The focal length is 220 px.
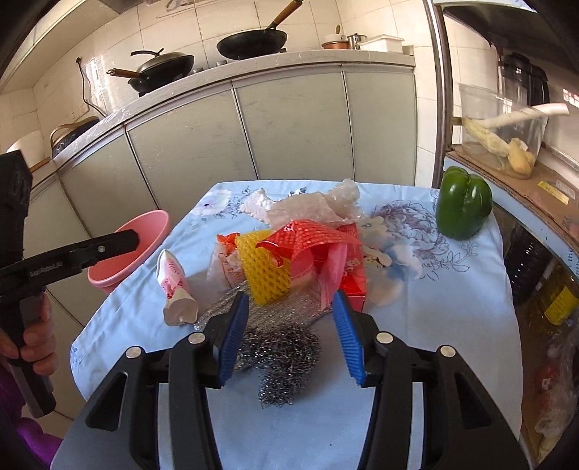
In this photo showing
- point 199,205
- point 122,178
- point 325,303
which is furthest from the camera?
point 122,178

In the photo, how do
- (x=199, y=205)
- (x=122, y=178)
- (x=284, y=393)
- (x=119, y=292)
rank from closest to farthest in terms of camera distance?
(x=284, y=393) < (x=119, y=292) < (x=199, y=205) < (x=122, y=178)

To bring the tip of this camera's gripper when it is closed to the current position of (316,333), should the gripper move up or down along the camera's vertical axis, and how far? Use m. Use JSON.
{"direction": "down", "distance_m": 0.048}

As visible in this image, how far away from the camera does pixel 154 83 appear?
617 millimetres

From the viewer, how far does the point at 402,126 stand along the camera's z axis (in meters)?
0.81

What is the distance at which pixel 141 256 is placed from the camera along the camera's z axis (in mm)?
301

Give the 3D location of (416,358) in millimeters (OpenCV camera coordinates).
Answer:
(49, 46, 67)

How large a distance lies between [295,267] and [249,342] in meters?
0.07

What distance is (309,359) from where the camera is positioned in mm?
143

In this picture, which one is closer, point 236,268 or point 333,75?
point 236,268

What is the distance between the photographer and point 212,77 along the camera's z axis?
1.719 feet

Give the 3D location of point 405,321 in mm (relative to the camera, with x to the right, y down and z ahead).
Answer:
(105, 76, 174)

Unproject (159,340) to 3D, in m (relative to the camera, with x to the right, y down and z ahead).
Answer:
(-0.147, 0.113, 0.199)

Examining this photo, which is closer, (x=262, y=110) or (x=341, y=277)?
(x=341, y=277)

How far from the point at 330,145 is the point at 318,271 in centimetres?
71.3

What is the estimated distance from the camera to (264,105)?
0.64m

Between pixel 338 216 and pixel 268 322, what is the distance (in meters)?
0.12

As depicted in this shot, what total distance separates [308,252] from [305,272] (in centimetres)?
1.6

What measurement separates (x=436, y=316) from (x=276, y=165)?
72.5cm

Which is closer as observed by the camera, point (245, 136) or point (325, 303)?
point (325, 303)

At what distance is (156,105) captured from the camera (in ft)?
1.72

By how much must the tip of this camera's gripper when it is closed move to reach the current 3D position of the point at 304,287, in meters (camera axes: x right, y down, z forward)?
(0.012, 0.010, 0.082)

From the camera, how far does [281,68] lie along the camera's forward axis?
0.57 meters

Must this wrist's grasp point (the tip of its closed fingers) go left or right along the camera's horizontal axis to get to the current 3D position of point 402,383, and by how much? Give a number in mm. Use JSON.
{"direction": "right", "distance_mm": 34}

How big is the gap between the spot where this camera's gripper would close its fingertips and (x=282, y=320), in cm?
7.6

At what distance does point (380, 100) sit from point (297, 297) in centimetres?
87.2

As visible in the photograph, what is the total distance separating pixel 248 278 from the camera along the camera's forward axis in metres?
0.21
